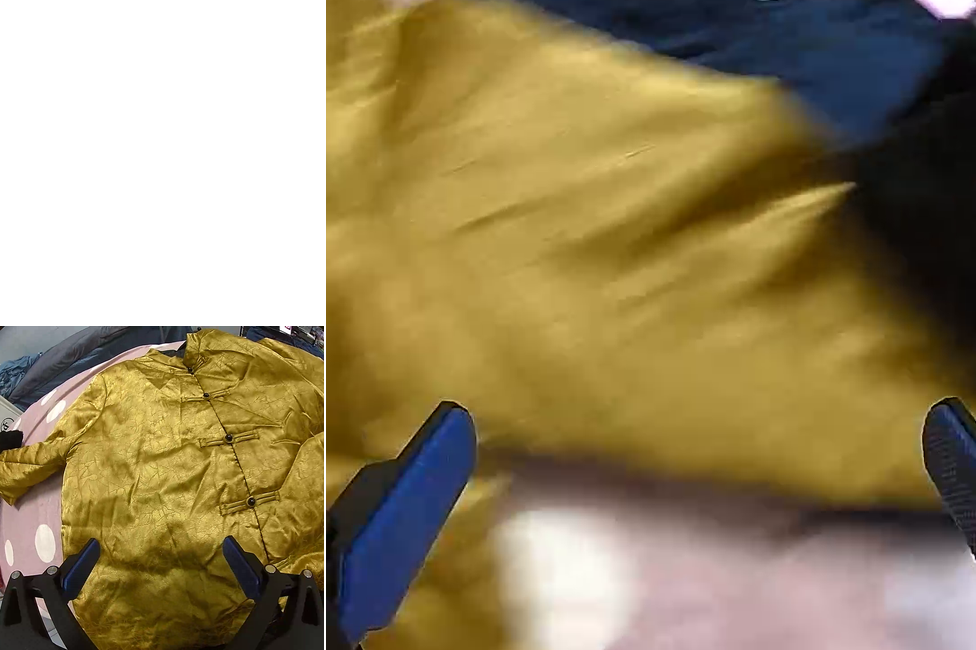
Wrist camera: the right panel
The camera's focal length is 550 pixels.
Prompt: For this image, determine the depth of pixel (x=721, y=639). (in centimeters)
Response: About 21.6 cm.

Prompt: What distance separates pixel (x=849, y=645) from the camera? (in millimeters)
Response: 217 mm.

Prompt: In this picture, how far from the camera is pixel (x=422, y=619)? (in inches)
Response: Pixel (x=422, y=619) sits about 7.6 in away.

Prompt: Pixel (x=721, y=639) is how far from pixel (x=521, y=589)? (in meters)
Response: Somewhere around 0.088 m.

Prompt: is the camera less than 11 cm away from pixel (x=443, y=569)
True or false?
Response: false

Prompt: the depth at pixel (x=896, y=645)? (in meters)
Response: Its depth is about 0.217 m.

